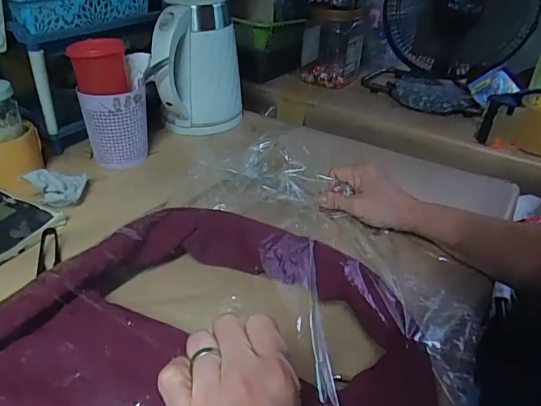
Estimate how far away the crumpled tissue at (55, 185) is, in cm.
57.5
